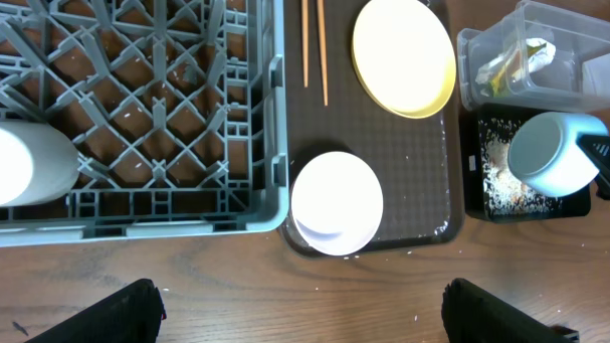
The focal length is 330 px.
From fingertips to the black tray at (408, 147), what's the distance (m)?
0.427m.
Give the horizontal offset in the image from the fingertips to the white cup at (26, 160). In m, please.
0.190m to the left.
Along the direction of approach, how far does the white cup at (26, 160) lie ahead of the tips (m)?
0.138m.
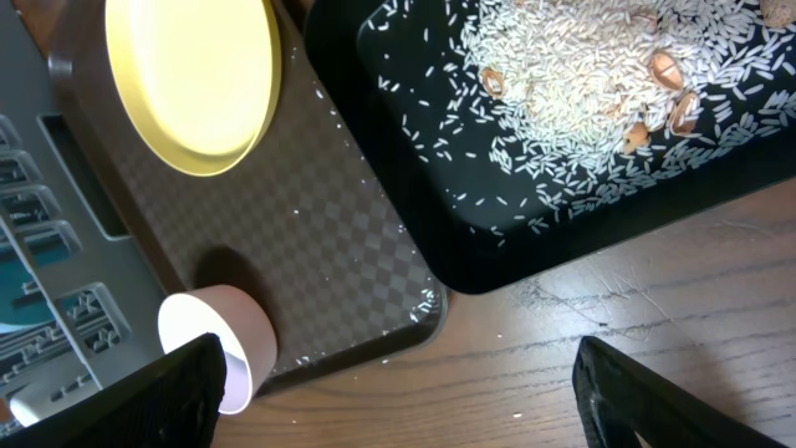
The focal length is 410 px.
From fingertips to the yellow plate at (194, 51), what's the distance (m)?
0.322m.
Give the horizontal offset in the image from the fingertips to the rice-strewn black tray at (476, 265). In m, please.
0.050m to the right.
Along the direction of approach, how far does the rice-strewn black tray at (476, 265) lie ahead of the tips (m)?
0.143m.
